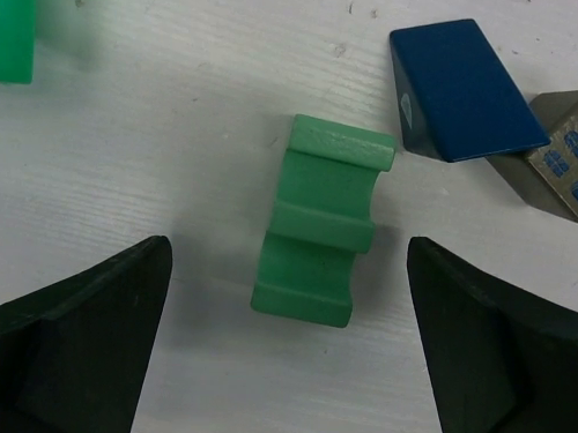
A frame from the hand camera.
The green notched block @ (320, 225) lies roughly 26 mm from the fingertips.
